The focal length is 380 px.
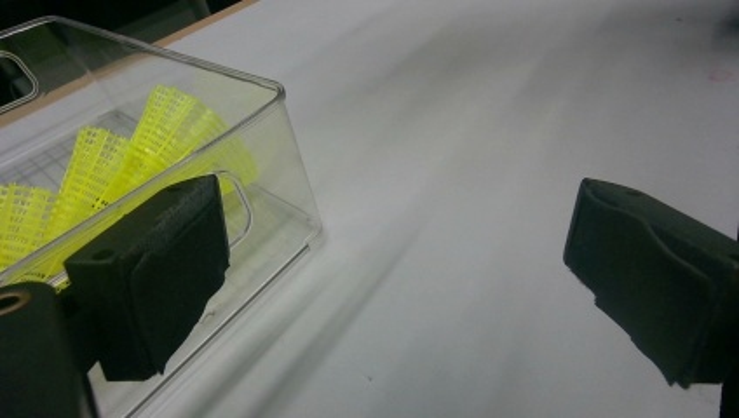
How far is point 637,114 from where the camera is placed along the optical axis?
0.225 m

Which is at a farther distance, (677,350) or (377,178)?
(377,178)

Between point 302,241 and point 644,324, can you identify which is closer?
point 644,324

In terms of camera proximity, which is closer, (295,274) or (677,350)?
(677,350)

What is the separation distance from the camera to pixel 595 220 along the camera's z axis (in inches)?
3.26

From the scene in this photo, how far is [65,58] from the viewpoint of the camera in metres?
0.283

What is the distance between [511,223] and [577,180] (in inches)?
1.87

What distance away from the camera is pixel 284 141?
142 mm

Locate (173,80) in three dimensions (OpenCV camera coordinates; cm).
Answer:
(-10.1, -6.6, 19.4)

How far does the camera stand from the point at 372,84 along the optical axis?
29.5 centimetres

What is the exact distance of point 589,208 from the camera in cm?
8.4

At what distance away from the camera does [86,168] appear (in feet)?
0.534

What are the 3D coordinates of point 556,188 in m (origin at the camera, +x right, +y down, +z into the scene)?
(0.095, -0.010, 0.191)

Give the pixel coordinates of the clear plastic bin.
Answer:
(262, 138)

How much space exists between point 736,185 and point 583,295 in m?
0.104

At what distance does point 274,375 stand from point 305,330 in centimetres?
2.0

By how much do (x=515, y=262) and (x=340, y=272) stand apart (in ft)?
0.252

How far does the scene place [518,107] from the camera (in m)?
0.246
